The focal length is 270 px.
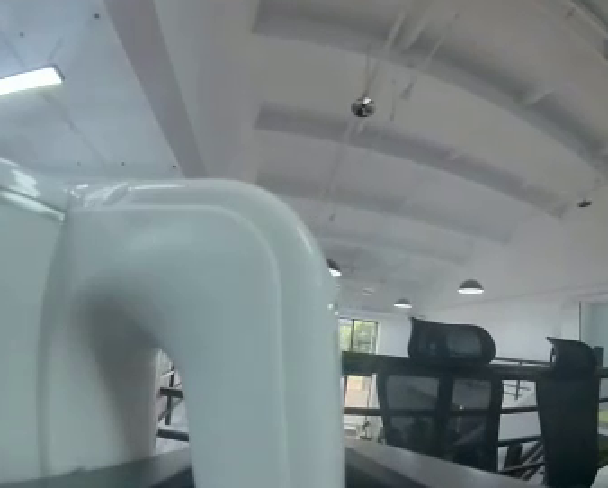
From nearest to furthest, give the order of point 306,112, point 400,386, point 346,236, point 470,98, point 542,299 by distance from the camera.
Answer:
1. point 400,386
2. point 470,98
3. point 306,112
4. point 542,299
5. point 346,236

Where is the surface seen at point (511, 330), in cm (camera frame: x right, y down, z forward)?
(410.8, 152.5, 437.1)

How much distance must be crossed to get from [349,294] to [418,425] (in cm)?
595.0

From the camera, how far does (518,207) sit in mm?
4212

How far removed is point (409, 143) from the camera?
364.0cm

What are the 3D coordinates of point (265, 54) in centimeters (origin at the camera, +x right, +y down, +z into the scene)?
(-38.2, -197.1, 260.5)

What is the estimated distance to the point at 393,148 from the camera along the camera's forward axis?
367.7 cm

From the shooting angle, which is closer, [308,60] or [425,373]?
[425,373]

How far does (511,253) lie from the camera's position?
4.819m

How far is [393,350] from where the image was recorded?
616.1cm

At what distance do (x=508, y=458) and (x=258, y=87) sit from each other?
5.550m

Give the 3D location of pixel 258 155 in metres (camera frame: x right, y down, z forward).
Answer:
(-0.712, -1.402, 4.253)

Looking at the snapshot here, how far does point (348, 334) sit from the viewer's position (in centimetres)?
630.3

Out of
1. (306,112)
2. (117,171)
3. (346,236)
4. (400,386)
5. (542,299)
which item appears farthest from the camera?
(346,236)

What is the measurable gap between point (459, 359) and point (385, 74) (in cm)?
287.0

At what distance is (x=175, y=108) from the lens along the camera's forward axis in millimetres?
1411

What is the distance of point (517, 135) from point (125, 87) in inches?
194.30

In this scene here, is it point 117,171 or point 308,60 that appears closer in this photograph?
point 308,60

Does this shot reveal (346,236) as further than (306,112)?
Yes

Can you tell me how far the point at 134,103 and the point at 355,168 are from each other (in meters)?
3.326

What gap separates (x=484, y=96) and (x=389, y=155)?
1489 mm

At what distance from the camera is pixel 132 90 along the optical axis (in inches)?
118.89

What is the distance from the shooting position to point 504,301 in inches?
185.29
